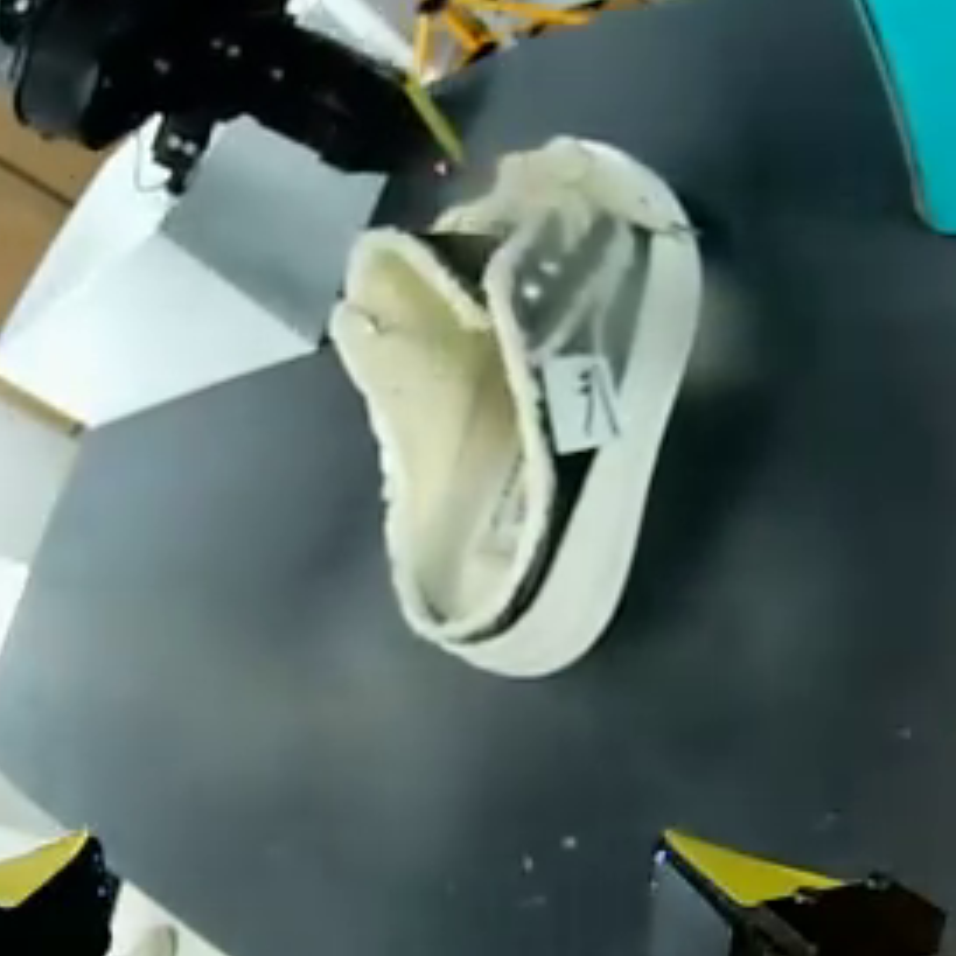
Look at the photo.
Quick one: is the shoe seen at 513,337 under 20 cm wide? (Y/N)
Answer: Y.
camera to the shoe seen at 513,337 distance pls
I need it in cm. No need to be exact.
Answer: Approximately 23 cm.
